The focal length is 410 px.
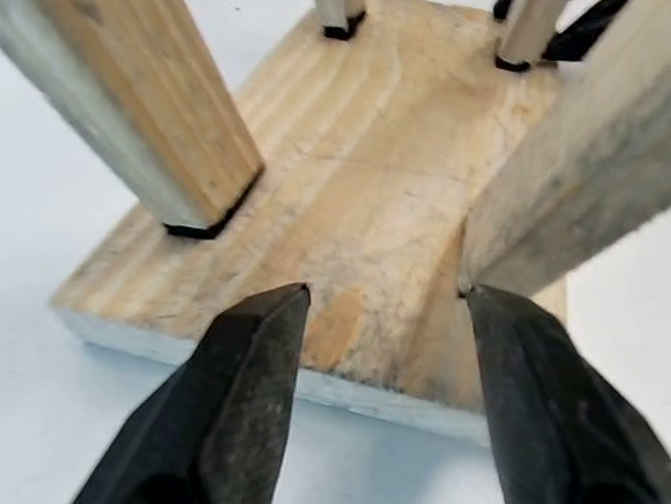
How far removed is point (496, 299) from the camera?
0.254 feet

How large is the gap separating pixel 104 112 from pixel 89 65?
0.012 meters

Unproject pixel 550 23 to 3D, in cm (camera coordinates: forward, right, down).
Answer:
(18.6, 10.2, -10.8)

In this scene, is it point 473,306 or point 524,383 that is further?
point 473,306

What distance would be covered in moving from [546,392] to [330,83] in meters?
0.163

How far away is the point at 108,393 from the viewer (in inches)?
4.99

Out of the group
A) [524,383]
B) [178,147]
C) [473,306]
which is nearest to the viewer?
[524,383]

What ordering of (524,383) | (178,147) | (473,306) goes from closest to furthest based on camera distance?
(524,383), (473,306), (178,147)

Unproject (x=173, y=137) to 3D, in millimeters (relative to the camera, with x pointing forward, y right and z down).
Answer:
(116, -43, -31)

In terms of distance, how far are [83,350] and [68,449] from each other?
29mm

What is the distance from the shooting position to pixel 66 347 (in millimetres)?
136

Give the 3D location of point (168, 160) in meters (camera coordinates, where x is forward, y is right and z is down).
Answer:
(0.116, -0.045, -0.025)

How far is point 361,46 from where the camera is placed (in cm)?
20.5

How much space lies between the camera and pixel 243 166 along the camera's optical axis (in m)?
0.140

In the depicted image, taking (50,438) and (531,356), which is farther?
(50,438)

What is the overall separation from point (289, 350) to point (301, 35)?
0.186 metres

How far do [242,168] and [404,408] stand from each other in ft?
0.299

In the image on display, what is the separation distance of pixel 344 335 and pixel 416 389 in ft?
0.077

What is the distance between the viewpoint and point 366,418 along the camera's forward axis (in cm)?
12.0

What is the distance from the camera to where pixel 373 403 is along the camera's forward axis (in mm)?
113

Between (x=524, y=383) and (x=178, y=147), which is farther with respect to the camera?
(x=178, y=147)

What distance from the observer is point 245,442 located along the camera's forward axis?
0.213 ft

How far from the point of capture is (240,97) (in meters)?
0.180
